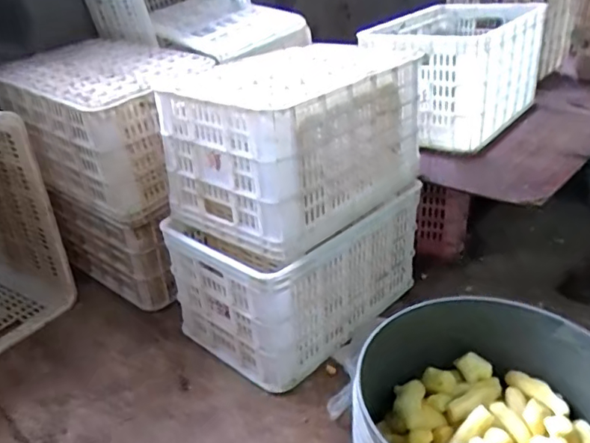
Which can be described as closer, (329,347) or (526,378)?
(526,378)

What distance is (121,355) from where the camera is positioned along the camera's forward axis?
1.226m

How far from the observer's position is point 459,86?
1.302 metres

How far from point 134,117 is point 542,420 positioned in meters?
0.891

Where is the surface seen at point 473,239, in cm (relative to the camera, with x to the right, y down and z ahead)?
(52.3, 5.4, 153.4)

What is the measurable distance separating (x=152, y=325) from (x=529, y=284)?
37.12 inches

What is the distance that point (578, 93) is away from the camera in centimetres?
173.2

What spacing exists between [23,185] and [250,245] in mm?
649

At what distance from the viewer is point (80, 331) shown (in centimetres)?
128.6

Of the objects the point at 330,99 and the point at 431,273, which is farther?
the point at 431,273

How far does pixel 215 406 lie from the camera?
1038mm

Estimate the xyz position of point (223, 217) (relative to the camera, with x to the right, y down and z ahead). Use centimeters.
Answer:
(-14.2, -0.8, 104.9)

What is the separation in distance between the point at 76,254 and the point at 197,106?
699 millimetres

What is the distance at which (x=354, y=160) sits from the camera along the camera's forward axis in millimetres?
1074

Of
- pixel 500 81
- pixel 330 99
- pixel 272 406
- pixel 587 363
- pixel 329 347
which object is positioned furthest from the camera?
pixel 500 81

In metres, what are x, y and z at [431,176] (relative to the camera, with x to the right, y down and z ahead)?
(0.339, -0.111, 1.304)

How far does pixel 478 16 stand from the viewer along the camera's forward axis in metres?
1.711

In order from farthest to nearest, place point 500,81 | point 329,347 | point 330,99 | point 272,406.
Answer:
point 500,81 > point 329,347 > point 272,406 > point 330,99

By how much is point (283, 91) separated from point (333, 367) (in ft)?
1.862

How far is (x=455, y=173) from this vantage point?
1318 millimetres

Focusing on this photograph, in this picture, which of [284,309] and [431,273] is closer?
[284,309]

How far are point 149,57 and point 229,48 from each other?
0.202 m

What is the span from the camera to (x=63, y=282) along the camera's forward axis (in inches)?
52.38
